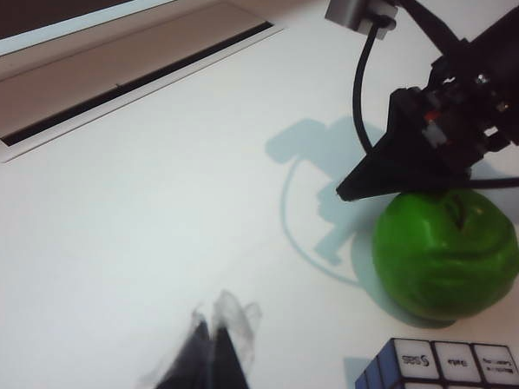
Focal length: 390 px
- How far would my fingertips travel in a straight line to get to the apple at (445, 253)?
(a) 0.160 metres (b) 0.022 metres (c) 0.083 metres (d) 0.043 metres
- a
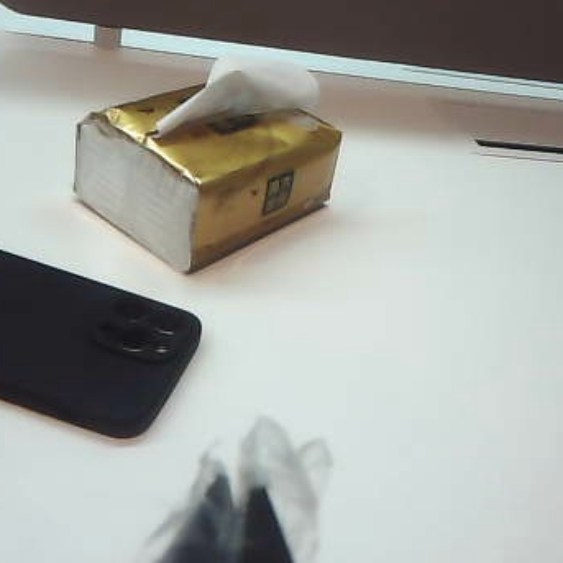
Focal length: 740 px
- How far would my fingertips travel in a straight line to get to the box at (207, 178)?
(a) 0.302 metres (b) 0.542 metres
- a
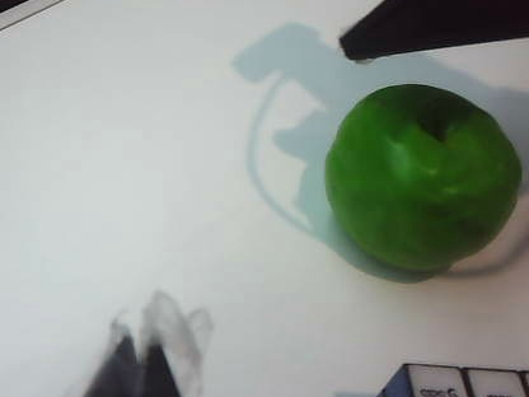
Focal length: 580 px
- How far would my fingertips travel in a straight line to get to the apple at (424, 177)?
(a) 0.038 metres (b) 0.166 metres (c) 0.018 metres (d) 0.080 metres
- b
